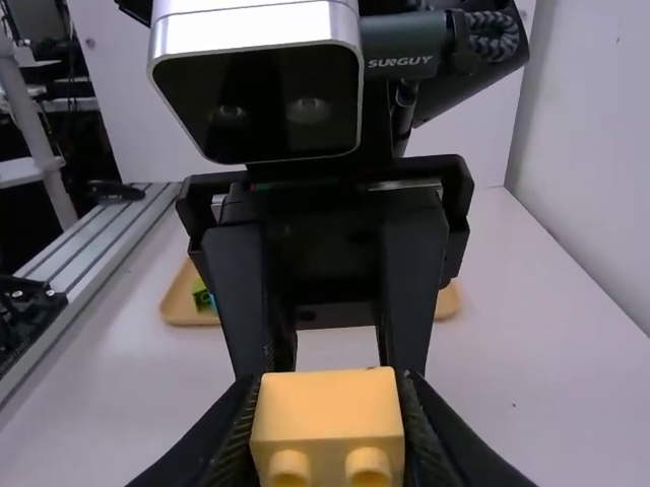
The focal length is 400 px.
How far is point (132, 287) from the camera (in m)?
0.569
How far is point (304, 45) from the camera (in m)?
0.077
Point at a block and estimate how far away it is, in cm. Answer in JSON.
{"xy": [328, 430], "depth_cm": 7.8}
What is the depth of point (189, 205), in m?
0.139
